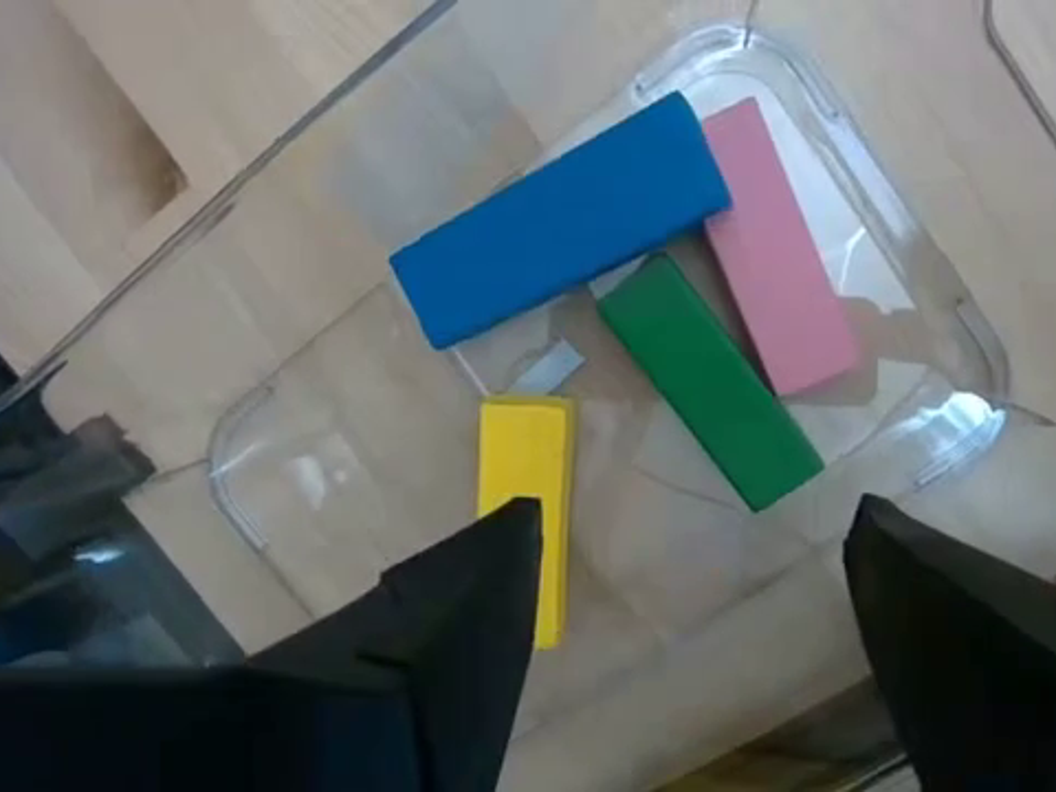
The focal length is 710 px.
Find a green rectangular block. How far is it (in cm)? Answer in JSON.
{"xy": [663, 322], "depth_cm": 19.3}
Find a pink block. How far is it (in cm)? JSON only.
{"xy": [760, 238], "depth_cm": 18.8}
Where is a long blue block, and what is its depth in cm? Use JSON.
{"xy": [628, 190], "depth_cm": 17.9}
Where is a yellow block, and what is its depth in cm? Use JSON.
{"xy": [526, 421], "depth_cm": 20.0}
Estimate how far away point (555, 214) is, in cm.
18.4
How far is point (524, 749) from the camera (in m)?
0.248
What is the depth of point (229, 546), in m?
0.241
